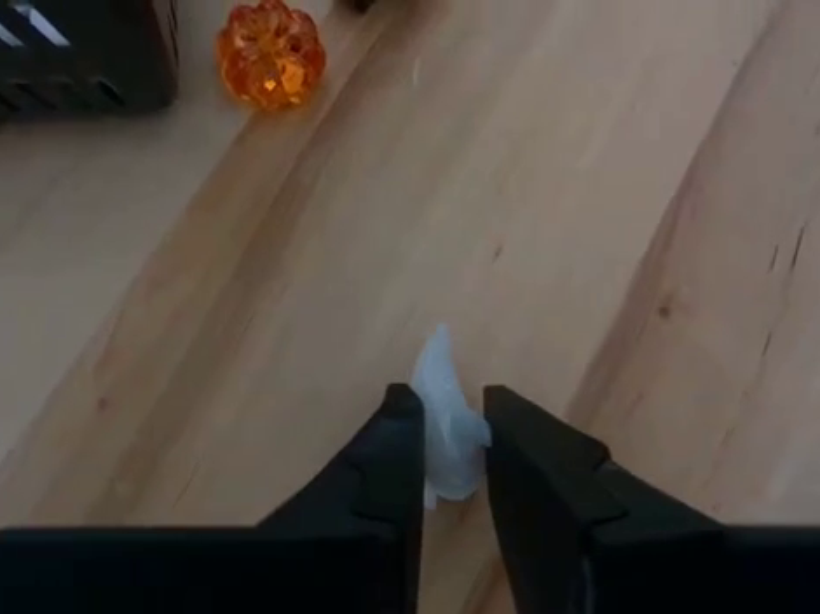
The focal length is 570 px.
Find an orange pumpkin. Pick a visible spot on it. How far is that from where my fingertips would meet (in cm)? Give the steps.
Where the fingertips would meet: at (464, 418), depth ~ 11.0 cm
Orange pumpkin: at (269, 51), depth ~ 12.1 cm
Forward = object depth - fingertip depth = 12.1 - 11.0 = 1.1 cm
Right of the fingertips ~ -4.1 cm
Down from the fingertips ~ -7.7 cm
Total distance = sqrt(forward**2 + right**2 + down**2) = sqrt(1.1**2 + (-4.1)**2 + (-7.7)**2) = 8.8 cm
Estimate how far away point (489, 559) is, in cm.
11.5
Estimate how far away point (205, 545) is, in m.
0.035
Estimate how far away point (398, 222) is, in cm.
12.5
